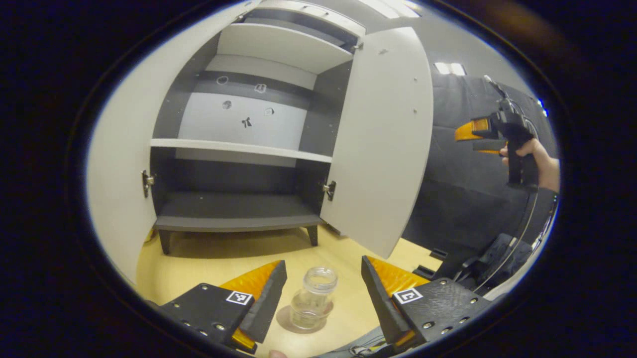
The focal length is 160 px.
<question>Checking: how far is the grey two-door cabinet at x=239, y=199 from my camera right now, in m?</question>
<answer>0.494 m</answer>
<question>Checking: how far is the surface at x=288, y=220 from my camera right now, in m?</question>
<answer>0.431 m</answer>
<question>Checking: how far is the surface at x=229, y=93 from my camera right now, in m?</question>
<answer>0.435 m</answer>
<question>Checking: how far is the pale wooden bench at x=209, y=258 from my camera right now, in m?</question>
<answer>0.323 m</answer>
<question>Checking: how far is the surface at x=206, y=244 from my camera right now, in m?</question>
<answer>0.372 m</answer>
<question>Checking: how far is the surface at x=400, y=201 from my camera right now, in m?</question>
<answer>0.283 m</answer>
